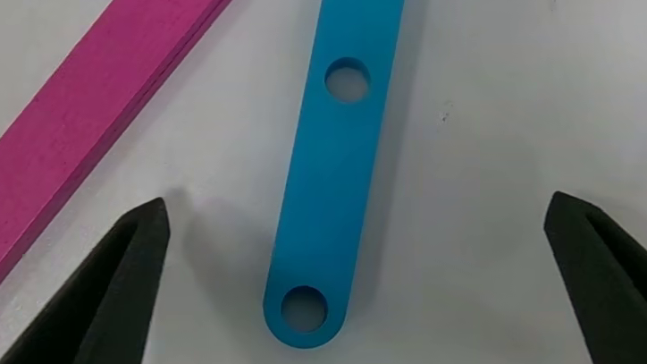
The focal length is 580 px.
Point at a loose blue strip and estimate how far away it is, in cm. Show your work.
Position in the image: (335, 144)
Edge pixels: (298, 118), (380, 133)
Size in pixels = √((380 - 298)² + (133 - 118)²) = 83 px
Real size ≈ 1.8 cm
Distance = focal length × real size / size in pixels = 580 × 1.8 / 83 = 12.6 cm
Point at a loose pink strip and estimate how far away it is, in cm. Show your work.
Position in the image: (49, 144)
Edge pixels: (11, 124), (82, 181)
Size in pixels = √((82 - 11)² + (181 - 124)²) = 91 px
Real size ≈ 2.0 cm
Distance = focal length × real size / size in pixels = 580 × 2.0 / 91 = 12.7 cm
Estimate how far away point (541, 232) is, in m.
0.13
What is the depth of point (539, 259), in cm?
13.3
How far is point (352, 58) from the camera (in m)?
0.13
